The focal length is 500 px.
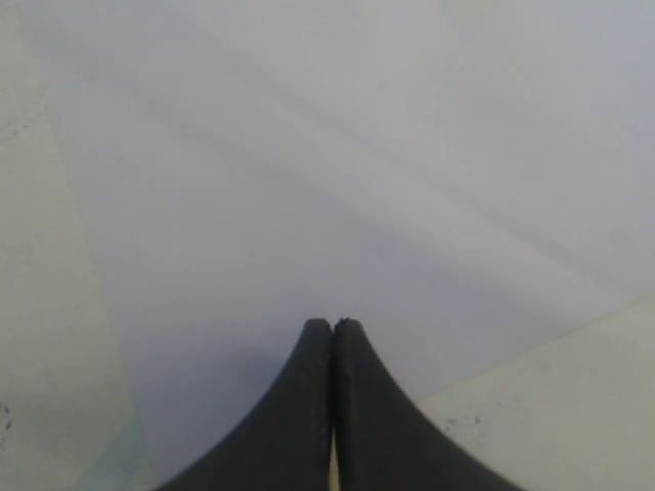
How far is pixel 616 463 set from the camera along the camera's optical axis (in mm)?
131

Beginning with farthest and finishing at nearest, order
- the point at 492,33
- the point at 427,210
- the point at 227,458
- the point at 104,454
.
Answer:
the point at 492,33 → the point at 427,210 → the point at 104,454 → the point at 227,458

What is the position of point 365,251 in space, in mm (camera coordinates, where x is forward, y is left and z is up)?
(140, -11, -8)

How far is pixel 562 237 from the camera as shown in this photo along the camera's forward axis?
0.152m

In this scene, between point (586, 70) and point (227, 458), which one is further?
point (586, 70)

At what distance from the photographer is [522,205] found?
15.3 centimetres

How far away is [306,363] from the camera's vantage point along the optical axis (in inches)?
3.67

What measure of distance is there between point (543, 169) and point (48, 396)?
0.149 meters

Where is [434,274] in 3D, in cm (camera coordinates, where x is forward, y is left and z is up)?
(14.1, -3.0, -1.5)

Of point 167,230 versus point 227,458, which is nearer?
point 227,458

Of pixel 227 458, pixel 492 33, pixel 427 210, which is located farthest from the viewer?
pixel 492 33

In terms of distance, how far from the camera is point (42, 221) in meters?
0.127

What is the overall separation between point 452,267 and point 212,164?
2.89 inches

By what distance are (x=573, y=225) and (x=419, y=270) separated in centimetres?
5.3

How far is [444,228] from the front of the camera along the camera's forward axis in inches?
5.76

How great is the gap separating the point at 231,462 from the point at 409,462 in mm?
23

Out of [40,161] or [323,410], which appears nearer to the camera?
[323,410]

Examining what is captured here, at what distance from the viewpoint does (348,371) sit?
91 mm

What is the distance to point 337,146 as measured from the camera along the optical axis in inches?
5.85

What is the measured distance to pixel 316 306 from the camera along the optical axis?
13.2 centimetres

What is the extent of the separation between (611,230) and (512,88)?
0.055 meters

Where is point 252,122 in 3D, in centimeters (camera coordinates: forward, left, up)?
(14.6, 2.2, 2.9)
